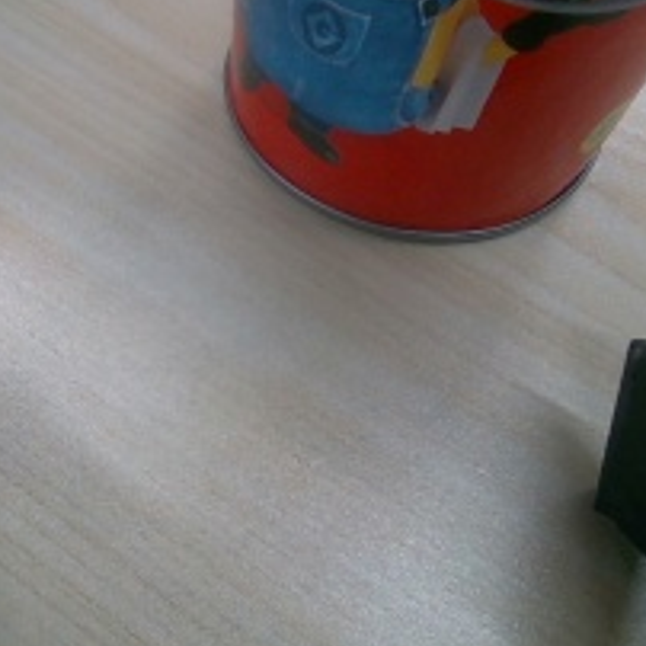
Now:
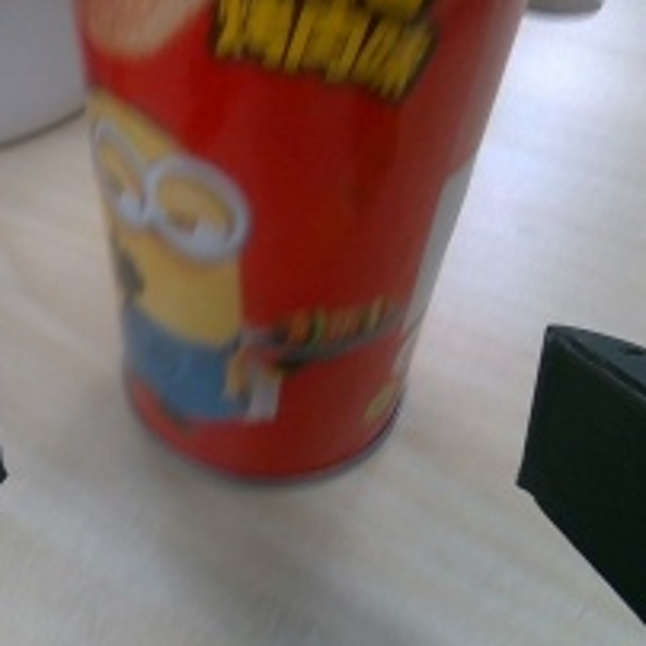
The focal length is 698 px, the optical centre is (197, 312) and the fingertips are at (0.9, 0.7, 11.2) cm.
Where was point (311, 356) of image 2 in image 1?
[577, 12]
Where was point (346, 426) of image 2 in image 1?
[557, 156]
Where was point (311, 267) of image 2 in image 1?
out of view
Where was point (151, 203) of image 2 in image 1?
out of view
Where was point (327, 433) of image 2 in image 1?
[531, 162]
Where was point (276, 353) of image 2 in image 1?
[523, 4]
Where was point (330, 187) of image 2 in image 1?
out of view
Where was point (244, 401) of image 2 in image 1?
[437, 98]
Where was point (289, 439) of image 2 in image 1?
[476, 169]
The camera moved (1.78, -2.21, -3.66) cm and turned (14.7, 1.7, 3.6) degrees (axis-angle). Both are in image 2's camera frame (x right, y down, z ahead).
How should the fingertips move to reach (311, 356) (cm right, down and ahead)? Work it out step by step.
Same point in image 1: (577, 12)
Lens distortion: small
With the camera's turn undone = (577, 12) rotated by (-14.7, -1.7, -3.6) degrees = (511, 190)
Parallax in x = 511 - 311 = 200 px
Pixels from centre = 511 - 197 = 314 px
Depth = (focal length × move right - pixels from centre × move ahead) / parallax = (698 × 1.78 - 314 × (-3.66)) / 200 = (1242.44 - (-1149.24)) / 200 = 2391.68 / 200 = 12.0 cm
Right of the camera = (x - centre x) × depth / focal length = (311 - 197) × 12.0 / 698 = 2.0 cm
Down from the camera = (y - centre y) × depth / focal length = (356 - 312) × 12.0 / 698 = 0.8 cm
From the fingertips = (right, down, depth) - fingertips = (2.0, 0.8, 12.0) - (0.9, 0.7, 11.2) = (1.1, 0.1, 0.8) cm
Between the fingers? maybe
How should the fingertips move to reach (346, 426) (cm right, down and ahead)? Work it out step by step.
Same point in image 1: (557, 156)
Lens distortion: small
With the camera's turn undone = (557, 156) rotated by (-14.7, -1.7, -3.6) degrees = (517, 318)
Parallax in x = 517 - 346 = 171 px
Pixels from centre = 517 - 197 = 320 px
Depth = (focal length × move right - pixels from centre × move ahead) / parallax = (698 × 1.78 - 320 × (-3.66)) / 171 = (1242.44 - (-1171.2)) / 171 = 2413.64 / 171 = 14.1 cm
Right of the camera = (x - centre x) × depth / focal length = (346 - 197) × 14.1 / 698 = 3.0 cm
Down from the camera = (y - centre y) × depth / focal length = (426 - 312) × 14.1 / 698 = 2.3 cm
From the fingertips = (right, down, depth) - fingertips = (3.0, 2.3, 14.1) - (0.9, 0.7, 11.2) = (2.1, 1.6, 2.9) cm
Between the fingers? no
